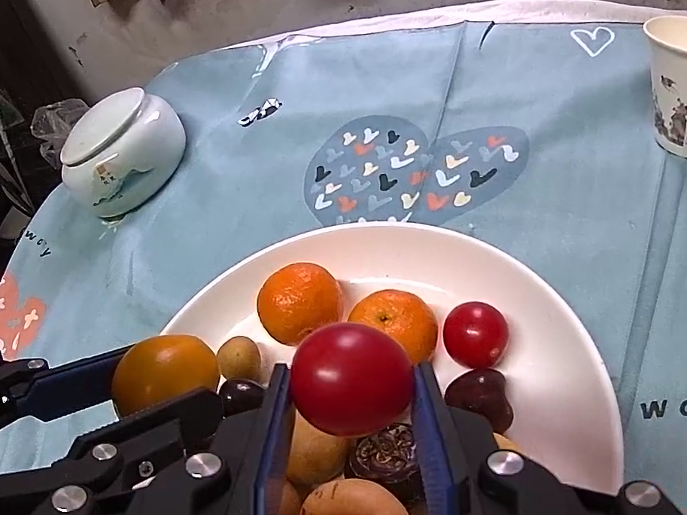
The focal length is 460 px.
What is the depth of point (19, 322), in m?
0.365
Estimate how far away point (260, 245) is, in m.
0.329
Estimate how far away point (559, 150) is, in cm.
28.8
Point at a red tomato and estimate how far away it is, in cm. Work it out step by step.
Pixel: (351, 374)
Opposite edges: (290, 379), (412, 379)
Apparent size = 412 - 290 = 122 px
Actual size ~ 3.0 cm
Distance = focal length * actual size / apparent size = 460 * 3.0 / 122 = 11.3 cm
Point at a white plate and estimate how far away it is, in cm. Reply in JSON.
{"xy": [560, 391], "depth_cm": 18.5}
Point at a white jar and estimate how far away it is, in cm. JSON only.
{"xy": [126, 147], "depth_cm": 37.5}
